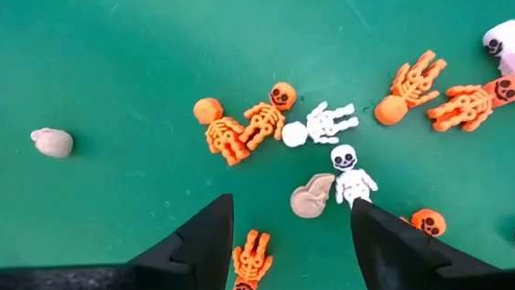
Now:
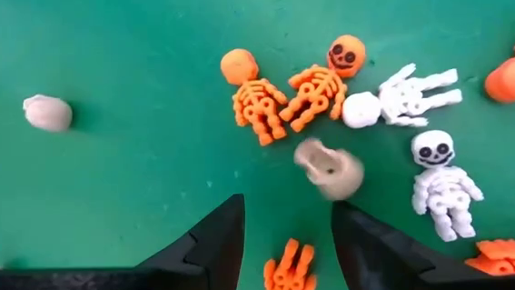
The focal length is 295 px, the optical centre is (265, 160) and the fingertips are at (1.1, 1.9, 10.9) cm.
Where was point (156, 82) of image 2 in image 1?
[143, 118]
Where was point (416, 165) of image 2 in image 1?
[334, 169]
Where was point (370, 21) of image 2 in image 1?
[297, 72]
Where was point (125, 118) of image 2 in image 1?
[118, 145]
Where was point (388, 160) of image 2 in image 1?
[316, 167]
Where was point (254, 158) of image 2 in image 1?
[221, 171]
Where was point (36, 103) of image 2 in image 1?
[43, 134]
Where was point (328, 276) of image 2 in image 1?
[280, 255]
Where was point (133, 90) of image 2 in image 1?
[124, 124]
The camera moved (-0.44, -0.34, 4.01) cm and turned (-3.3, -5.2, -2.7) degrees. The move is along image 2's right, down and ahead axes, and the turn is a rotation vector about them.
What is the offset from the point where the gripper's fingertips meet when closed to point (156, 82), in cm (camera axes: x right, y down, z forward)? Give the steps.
Same point in image 1: (143, 118)
Lens distortion: small
With the camera's turn undone = (143, 118) rotated by (3.3, 5.2, 2.7) degrees = (175, 97)
Parallax in x = 175 - 156 = 19 px
Pixels from centre = 175 - 265 = -90 px
Depth = (focal length * move right - pixels from centre * move ahead) / parallax = (295 * (-0.44) - (-90) * 4.01) / 19 = (-129.8 - (-360.9)) / 19 = 231.1 / 19 = 12.2 cm
Right of the camera = (x - centre x) * depth / focal length = (156 - 265) * 12.2 / 295 = -4.5 cm
Down from the camera = (y - centre y) * depth / focal length = (82 - 160) * 12.2 / 295 = -3.2 cm
Offset = (right, down, depth) - fingertips = (-4.5, -3.2, 12.2) - (1.1, 1.9, 10.9) = (-5.6, -5.1, 1.3) cm
Would the fingertips close on that exact spot? no
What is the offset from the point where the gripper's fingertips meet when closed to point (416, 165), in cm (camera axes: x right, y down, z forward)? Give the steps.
Same point in image 1: (334, 169)
Lens distortion: small
With the camera's turn undone = (334, 169) rotated by (3.3, 5.2, 2.7) degrees = (363, 156)
Parallax in x = 363 - 416 = -53 px
Pixels from centre = 363 - 265 = 98 px
Depth = (focal length * move right - pixels from centre * move ahead) / parallax = (295 * (-0.44) - 98 * 4.01) / (-53) = (-129.8 - 392.98) / (-53) = -522.78 / (-53) = 9.9 cm
Right of the camera = (x - centre x) * depth / focal length = (416 - 265) * 9.9 / 295 = 5.1 cm
Down from the camera = (y - centre y) * depth / focal length = (165 - 160) * 9.9 / 295 = 0.2 cm
Offset = (right, down, depth) - fingertips = (5.1, 0.2, 9.9) - (1.1, 1.9, 10.9) = (4.0, -1.7, -1.0) cm
Would the fingertips close on that exact spot? no
